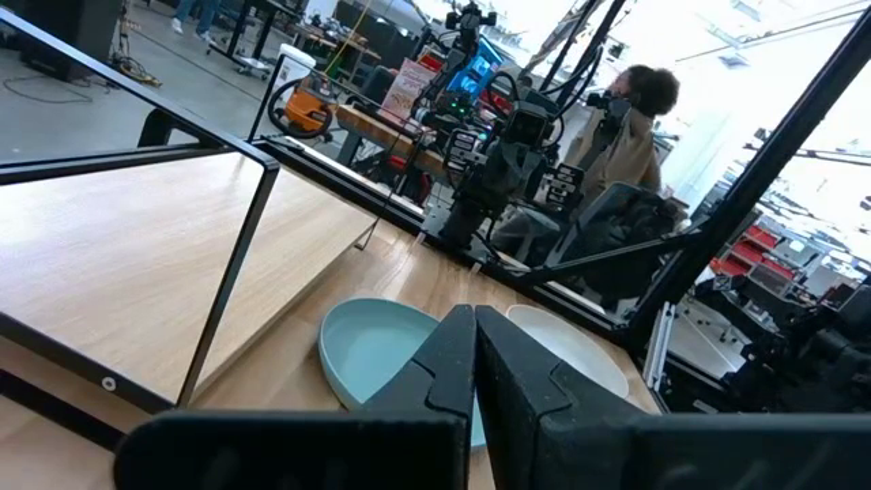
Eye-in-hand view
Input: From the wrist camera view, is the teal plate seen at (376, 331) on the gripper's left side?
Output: Yes
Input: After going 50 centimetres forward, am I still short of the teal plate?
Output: No
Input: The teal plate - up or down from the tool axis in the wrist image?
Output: Down
